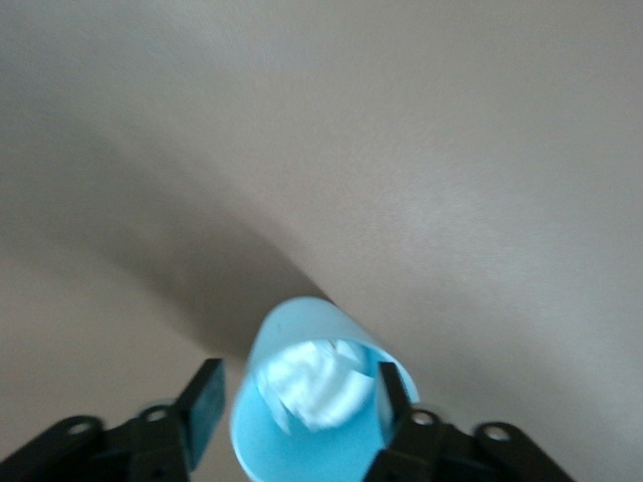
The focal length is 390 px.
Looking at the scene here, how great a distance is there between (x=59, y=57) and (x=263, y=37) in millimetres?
99

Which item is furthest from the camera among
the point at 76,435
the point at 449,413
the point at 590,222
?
the point at 449,413

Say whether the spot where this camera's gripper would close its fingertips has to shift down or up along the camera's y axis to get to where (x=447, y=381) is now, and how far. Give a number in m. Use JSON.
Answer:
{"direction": "down", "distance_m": 0.024}

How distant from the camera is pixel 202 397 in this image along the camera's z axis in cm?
13.4

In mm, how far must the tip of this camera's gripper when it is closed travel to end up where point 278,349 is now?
20

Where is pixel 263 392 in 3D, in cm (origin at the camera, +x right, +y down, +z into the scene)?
(-3.2, 7.7, 20.4)

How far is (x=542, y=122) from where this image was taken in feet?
0.70

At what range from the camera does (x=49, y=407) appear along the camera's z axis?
0.752ft

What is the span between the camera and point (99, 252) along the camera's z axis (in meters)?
0.21

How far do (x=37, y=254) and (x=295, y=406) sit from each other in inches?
6.31

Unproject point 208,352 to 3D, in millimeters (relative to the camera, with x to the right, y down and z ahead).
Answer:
(-69, 64, 230)

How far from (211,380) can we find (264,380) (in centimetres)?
6.4

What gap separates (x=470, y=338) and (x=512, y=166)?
107 mm

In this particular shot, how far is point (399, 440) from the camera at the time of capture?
3.93 inches

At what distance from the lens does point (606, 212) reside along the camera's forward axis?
0.23 meters

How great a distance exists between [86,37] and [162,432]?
0.18m

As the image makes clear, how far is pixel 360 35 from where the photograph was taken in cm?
19.6

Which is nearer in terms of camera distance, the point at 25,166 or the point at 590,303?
the point at 25,166

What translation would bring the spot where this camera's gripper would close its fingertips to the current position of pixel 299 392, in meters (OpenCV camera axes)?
(-0.003, 0.015, 0.039)

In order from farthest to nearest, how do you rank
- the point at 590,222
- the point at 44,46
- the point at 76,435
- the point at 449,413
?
the point at 449,413
the point at 590,222
the point at 44,46
the point at 76,435

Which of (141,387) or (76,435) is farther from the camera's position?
(141,387)

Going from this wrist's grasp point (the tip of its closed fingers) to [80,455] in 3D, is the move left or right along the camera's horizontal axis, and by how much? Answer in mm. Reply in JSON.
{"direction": "left", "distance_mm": 53}

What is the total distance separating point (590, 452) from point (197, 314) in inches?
11.25

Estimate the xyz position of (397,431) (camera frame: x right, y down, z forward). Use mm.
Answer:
(20, 52, 109)

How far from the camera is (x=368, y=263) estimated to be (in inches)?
8.85

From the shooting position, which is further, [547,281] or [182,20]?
[547,281]

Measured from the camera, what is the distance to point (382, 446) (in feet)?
0.61
